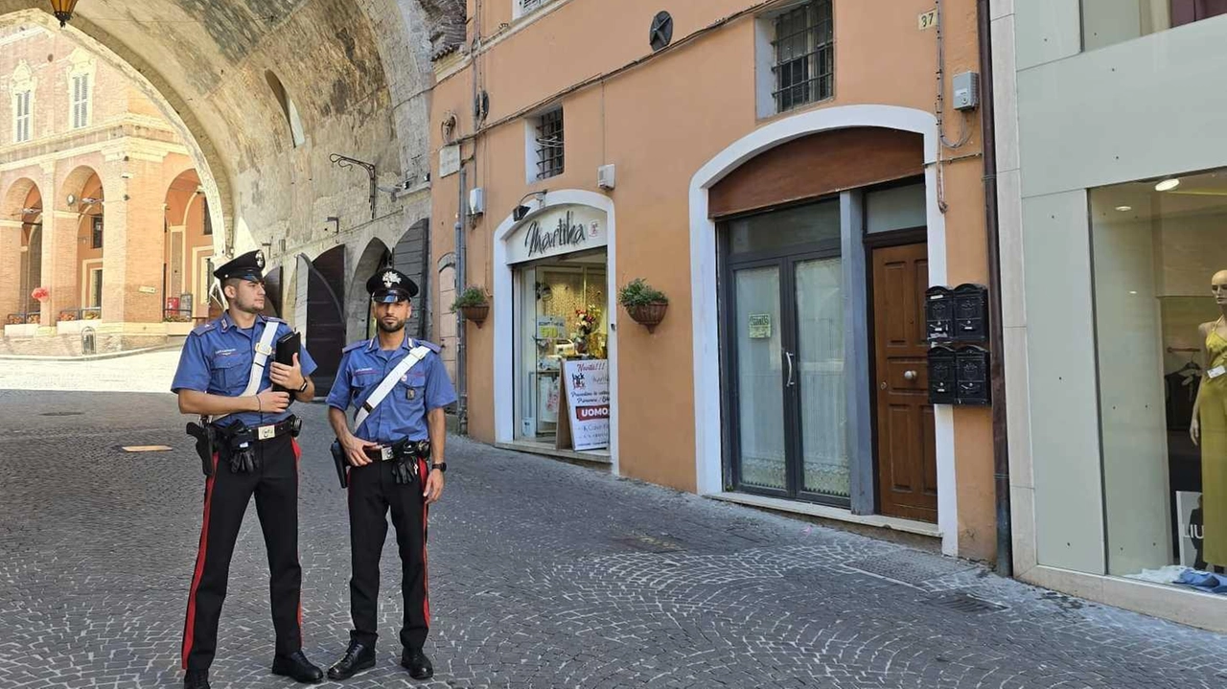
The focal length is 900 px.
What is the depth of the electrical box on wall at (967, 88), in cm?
610.2
